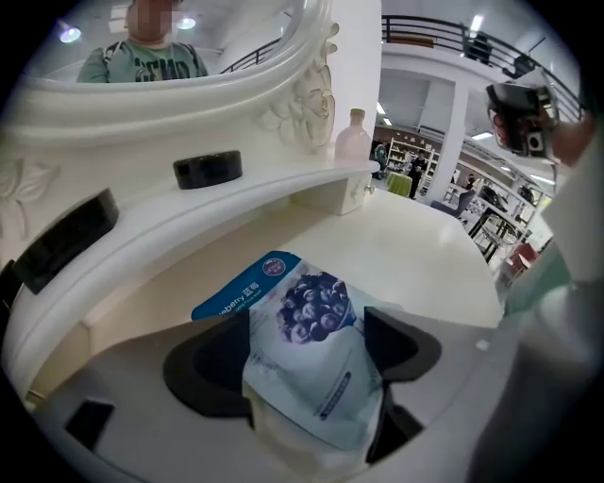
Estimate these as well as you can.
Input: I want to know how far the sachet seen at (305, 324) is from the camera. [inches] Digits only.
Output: 3.9
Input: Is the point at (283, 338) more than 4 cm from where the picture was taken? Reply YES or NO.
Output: YES
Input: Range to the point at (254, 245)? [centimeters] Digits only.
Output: 17.5
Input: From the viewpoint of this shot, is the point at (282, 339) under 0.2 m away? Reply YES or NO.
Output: YES
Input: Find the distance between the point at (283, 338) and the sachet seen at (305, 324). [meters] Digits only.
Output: 0.019
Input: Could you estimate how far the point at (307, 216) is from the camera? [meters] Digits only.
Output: 0.244
